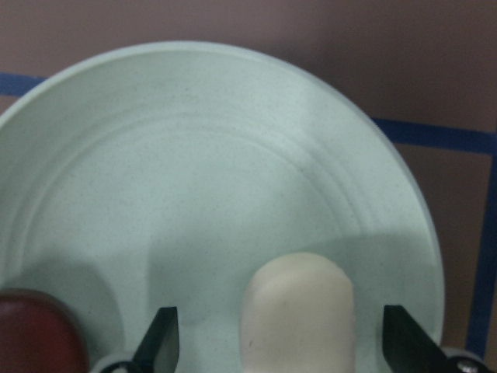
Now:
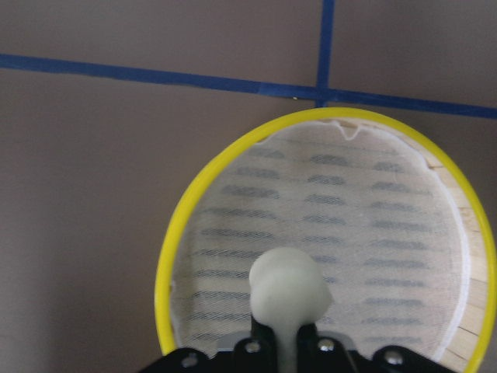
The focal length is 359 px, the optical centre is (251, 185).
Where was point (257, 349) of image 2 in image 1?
on the gripper
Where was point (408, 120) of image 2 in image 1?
out of view
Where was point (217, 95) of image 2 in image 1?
out of view
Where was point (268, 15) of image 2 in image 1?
out of view
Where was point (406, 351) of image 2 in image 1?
on the gripper
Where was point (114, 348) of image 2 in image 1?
out of view
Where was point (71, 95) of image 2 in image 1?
out of view
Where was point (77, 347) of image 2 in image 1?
out of view
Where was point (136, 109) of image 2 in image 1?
out of view
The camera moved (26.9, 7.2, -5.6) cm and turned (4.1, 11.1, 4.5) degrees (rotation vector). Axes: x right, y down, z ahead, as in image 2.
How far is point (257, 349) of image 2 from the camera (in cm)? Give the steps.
Same point in image 1: it moves with the camera, so can't triangulate
Depth by eye ≈ 11.2 cm
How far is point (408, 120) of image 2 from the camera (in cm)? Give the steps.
Same point in image 1: out of view, so can't triangulate
Depth by eye ≈ 29.9 cm
